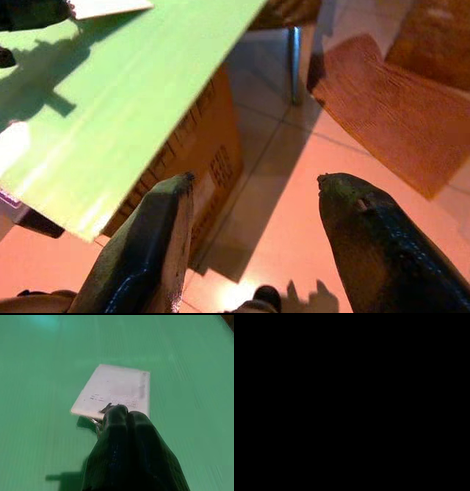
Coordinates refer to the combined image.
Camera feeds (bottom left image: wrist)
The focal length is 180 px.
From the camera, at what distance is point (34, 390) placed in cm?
17.1

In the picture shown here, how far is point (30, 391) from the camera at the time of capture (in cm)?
17.0

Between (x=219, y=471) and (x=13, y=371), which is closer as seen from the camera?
(x=219, y=471)

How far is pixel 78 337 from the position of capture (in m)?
0.211

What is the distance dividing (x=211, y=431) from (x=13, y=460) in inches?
6.59

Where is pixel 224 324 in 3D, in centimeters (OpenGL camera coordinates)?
(13.6, 9.9, -22.6)

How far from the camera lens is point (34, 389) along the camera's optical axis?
0.172 m

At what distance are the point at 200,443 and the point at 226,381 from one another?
0.079 m

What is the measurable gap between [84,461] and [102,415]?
0.140 ft

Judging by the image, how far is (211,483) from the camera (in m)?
0.136

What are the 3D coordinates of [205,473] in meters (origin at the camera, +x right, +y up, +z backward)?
(0.068, -0.054, -0.139)

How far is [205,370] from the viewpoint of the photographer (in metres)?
0.192

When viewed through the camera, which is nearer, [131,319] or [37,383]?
[37,383]

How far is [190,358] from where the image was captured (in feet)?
0.654

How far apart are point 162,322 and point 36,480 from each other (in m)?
0.223

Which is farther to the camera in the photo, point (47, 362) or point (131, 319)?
point (131, 319)

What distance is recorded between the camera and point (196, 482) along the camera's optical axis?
0.135 m
